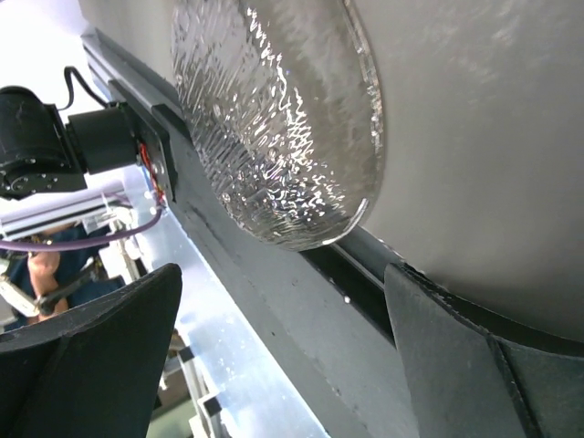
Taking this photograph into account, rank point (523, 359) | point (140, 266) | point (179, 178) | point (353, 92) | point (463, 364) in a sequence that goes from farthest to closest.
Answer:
point (140, 266), point (179, 178), point (353, 92), point (463, 364), point (523, 359)

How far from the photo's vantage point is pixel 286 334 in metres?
0.227

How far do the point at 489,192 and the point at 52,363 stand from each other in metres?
0.102

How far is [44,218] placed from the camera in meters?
0.650

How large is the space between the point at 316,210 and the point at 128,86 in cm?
34.0

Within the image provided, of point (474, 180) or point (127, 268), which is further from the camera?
point (127, 268)

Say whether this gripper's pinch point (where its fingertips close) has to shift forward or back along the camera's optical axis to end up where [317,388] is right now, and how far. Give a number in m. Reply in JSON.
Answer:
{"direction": "forward", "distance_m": 0.067}

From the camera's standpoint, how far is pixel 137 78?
385 mm

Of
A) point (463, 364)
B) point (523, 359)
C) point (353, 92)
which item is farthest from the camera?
point (353, 92)

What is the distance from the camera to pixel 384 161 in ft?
0.368

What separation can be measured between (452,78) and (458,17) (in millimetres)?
13

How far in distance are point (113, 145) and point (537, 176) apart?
37.2cm

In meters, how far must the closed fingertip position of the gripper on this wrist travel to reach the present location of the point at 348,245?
0.035

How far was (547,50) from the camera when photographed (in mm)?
67

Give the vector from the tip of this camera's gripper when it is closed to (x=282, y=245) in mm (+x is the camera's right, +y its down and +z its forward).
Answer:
(-1, -8, 34)

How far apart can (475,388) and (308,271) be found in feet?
0.352

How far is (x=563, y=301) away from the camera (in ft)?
0.264

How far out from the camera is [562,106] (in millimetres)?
68

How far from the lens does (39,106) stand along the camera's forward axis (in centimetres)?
33.0

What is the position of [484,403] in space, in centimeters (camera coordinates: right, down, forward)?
(4.0, 3.8, 7.4)

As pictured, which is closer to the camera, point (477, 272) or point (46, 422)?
point (46, 422)

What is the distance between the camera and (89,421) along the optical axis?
80 mm

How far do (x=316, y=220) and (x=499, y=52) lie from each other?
3.57 inches

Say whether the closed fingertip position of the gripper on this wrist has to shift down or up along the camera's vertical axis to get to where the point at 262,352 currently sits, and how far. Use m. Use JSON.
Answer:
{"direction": "down", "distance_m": 0.086}

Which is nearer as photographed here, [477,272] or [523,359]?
[523,359]

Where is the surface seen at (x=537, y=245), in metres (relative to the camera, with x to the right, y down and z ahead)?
(0.056, 0.005, 0.081)

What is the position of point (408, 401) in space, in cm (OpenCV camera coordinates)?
(4.7, 7.2, 14.3)
